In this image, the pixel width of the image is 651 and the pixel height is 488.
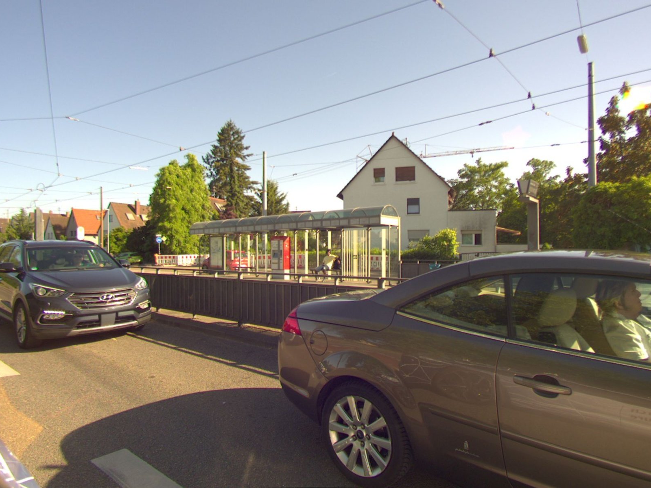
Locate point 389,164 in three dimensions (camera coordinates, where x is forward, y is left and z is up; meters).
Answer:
(36.54, -5.70, 6.96)

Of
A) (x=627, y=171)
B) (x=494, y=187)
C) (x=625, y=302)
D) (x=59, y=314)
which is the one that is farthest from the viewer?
(x=494, y=187)

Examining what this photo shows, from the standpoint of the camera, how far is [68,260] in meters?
8.39

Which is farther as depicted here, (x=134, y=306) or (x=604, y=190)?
(x=604, y=190)

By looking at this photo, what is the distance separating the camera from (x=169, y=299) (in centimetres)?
838

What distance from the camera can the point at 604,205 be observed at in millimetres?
19368

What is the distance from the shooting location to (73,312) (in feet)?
20.0

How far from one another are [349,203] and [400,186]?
15.5 ft

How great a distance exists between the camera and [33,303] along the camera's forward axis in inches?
232

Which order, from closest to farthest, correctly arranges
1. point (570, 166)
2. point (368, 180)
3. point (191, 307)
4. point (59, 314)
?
point (59, 314), point (191, 307), point (570, 166), point (368, 180)

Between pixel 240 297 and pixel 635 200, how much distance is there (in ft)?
63.8

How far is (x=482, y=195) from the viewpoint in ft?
173

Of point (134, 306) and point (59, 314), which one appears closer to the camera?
point (59, 314)

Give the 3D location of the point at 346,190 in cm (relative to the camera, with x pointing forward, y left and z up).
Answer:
(3749, -193, 477)

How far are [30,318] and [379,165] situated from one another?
33179 millimetres

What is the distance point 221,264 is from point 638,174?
914 inches

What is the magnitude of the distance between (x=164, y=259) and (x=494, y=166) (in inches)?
1699

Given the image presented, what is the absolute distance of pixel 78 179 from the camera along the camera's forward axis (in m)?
21.0

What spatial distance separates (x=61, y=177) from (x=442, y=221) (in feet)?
91.8

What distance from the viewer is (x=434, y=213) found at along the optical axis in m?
35.5

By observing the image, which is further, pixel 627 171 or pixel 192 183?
pixel 192 183

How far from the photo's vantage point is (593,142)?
20111 mm

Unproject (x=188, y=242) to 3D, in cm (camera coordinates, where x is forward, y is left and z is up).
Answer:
(4563, 1549, 17)
